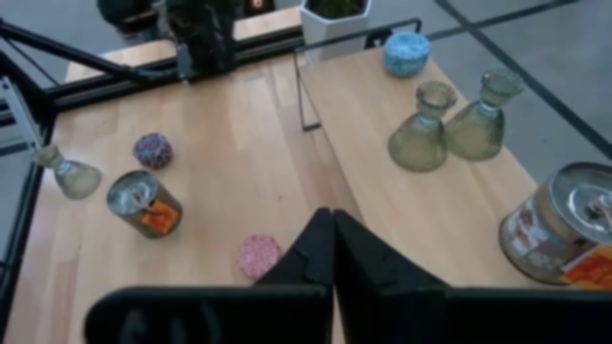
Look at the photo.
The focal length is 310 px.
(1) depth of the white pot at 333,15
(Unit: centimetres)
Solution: 57.6 cm
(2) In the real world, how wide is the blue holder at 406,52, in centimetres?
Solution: 5.9 cm
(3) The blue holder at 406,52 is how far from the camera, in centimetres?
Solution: 42.1 cm
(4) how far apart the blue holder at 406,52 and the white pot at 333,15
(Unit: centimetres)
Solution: 21.9 cm
